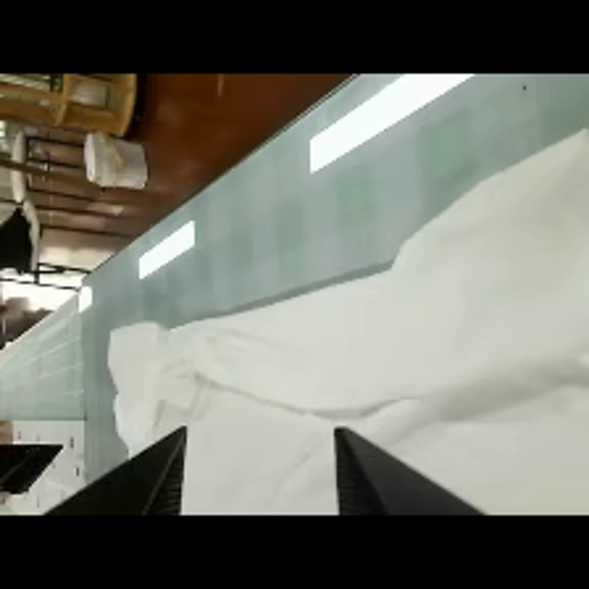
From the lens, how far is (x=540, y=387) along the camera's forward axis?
0.281 metres

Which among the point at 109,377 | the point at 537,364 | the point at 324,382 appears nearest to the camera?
the point at 537,364

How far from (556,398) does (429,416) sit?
2.99 inches

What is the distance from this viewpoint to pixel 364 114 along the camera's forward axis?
387 millimetres

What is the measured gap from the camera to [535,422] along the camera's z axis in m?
0.283

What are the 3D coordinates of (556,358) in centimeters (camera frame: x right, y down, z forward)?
(13.7, 1.4, 27.5)

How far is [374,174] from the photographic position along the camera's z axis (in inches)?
14.91

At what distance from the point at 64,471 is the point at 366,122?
2.761 ft

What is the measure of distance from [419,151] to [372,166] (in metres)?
0.040

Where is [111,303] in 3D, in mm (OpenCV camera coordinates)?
(-195, -32, 818)

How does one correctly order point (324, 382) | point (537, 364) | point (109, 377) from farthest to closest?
point (109, 377) > point (324, 382) > point (537, 364)

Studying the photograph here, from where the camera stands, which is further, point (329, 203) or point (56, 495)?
point (56, 495)

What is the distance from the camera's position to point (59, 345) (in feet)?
3.481

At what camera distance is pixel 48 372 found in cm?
112.9

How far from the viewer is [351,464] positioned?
0.568 feet

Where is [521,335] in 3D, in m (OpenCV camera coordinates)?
(0.128, 0.004, 0.290)

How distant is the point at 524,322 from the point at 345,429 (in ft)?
0.472

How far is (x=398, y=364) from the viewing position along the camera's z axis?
1.177 feet

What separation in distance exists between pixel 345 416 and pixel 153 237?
0.384m

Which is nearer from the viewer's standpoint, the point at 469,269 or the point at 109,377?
the point at 469,269

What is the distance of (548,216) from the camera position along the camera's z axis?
281 millimetres

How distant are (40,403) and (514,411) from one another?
1.047 metres

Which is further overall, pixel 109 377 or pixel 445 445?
pixel 109 377
